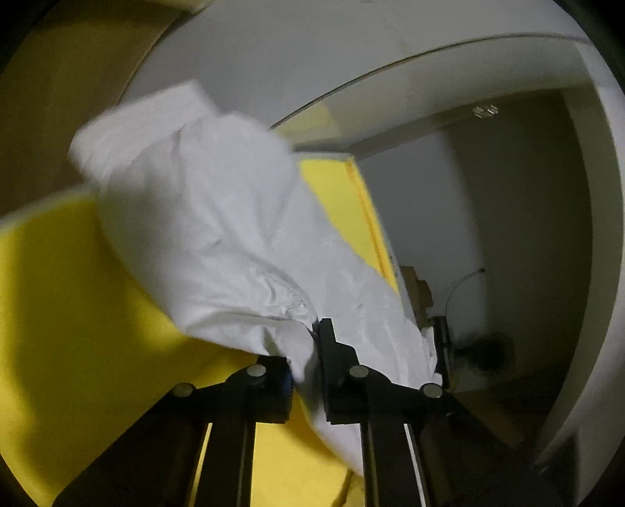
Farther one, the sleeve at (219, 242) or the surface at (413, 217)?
The surface at (413, 217) lies farther out.

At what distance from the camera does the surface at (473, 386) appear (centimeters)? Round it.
About 195 centimeters from the camera.

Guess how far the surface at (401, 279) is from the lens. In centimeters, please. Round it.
Its depth is about 60 centimeters.

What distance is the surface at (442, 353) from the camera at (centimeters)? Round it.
The depth is 150 centimeters.

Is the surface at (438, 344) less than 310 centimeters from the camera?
Yes.

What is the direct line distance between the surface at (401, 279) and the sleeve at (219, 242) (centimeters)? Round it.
About 57 centimeters.

